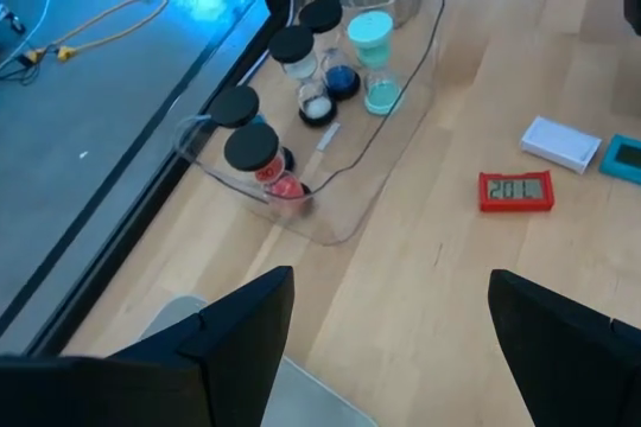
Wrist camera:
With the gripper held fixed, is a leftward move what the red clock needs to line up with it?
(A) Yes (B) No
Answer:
A
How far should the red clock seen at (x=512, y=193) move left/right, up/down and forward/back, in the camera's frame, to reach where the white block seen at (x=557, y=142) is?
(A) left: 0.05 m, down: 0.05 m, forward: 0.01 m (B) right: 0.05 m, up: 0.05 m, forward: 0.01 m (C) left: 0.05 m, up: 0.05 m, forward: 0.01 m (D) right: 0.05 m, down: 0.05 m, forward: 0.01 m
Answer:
B
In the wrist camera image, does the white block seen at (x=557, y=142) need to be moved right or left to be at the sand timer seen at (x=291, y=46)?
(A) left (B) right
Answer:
A
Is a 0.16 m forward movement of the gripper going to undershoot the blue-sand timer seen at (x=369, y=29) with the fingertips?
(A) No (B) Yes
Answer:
B
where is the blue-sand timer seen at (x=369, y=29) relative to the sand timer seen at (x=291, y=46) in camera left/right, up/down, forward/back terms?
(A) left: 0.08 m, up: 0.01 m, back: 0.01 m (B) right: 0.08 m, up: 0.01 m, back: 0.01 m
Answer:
B
